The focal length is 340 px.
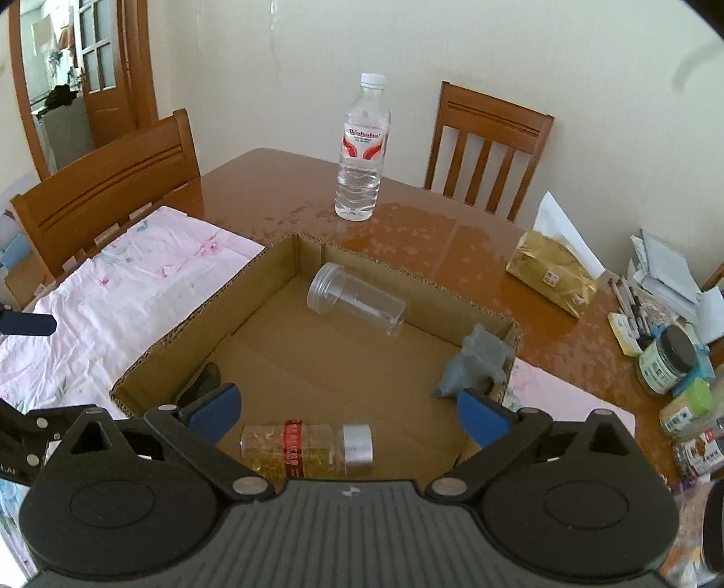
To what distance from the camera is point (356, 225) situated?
49.2cm

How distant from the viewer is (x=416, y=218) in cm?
51.8

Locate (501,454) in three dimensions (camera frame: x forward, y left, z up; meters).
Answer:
(0.066, -0.034, -0.033)

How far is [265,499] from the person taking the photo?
0.054m

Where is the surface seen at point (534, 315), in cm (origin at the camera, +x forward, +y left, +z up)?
(39.7, -23.9, -0.6)

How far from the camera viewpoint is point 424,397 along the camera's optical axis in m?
0.296

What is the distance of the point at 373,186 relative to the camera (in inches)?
18.23

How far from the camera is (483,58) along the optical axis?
804 mm

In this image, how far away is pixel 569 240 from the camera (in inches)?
13.88

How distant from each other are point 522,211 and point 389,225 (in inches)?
33.85

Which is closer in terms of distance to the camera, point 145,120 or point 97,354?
point 97,354

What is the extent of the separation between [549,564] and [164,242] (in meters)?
0.517

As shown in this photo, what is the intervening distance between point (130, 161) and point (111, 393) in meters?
0.500

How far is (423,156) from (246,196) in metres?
0.856

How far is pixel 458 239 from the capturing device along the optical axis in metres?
0.490

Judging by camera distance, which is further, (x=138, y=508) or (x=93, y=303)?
(x=93, y=303)

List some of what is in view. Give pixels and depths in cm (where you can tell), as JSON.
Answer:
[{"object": "tissue pack", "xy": [550, 272], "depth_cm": 39.3}, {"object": "open cardboard box", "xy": [190, 321], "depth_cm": 26.0}, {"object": "pink floral cloth", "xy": [136, 290], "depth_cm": 36.8}, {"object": "grey figurine", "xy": [475, 362], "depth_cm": 24.7}, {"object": "water bottle", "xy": [362, 149]}, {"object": "silver cap", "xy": [358, 445], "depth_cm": 21.7}]

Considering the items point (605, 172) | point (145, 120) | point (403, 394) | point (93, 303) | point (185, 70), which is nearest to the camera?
point (403, 394)
